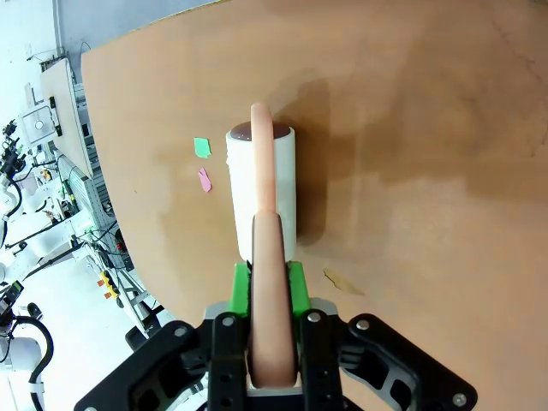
Q: Given 60 centimetres, is the green scrap nearer the camera than that? Write 1 for yes and 0 for no.
A: 1
Q: Estimate how far from the lens pixel column 118, row 41 is. Report lengths in cm. No need to be exact. Write numbers in words.
A: Thirty-four centimetres.
Q: Out of pixel column 467, row 146 and pixel column 236, row 45, which is closer in?
A: Pixel column 467, row 146.
Q: Any pink scrap in view? Write 1 for yes and 0 for no.
A: 1
